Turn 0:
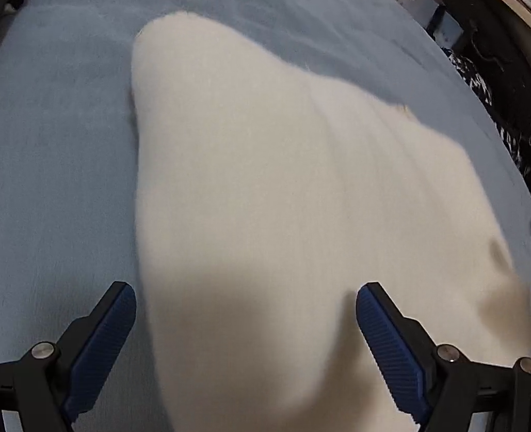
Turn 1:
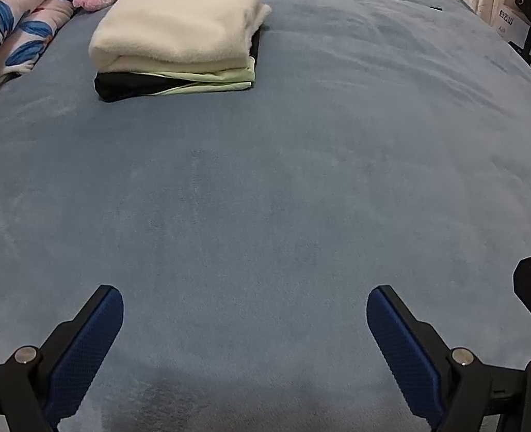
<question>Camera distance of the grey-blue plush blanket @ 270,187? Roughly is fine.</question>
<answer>approx. 35 centimeters</answer>
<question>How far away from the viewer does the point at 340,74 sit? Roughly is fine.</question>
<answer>approx. 49 centimeters</answer>
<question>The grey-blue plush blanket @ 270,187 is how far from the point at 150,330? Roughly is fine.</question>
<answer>approx. 19 centimeters</answer>
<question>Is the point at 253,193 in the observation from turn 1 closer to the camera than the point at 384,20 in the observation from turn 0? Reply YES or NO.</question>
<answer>YES</answer>
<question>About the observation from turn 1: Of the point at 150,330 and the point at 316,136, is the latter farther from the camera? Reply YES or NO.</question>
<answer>YES</answer>
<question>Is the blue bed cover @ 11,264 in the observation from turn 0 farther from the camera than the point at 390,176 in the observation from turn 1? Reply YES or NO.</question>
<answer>NO</answer>
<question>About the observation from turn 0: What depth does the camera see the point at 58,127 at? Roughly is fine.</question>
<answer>approx. 19 centimeters</answer>
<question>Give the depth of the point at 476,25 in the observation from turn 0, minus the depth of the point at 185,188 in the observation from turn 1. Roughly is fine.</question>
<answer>34 centimeters</answer>
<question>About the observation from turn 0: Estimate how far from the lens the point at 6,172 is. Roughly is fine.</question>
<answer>approx. 16 centimeters</answer>
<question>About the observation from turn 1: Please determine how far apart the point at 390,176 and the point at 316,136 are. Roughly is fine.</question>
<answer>approx. 11 centimeters</answer>
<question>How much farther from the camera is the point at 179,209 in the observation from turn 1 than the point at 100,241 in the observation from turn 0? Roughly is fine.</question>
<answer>16 centimeters</answer>
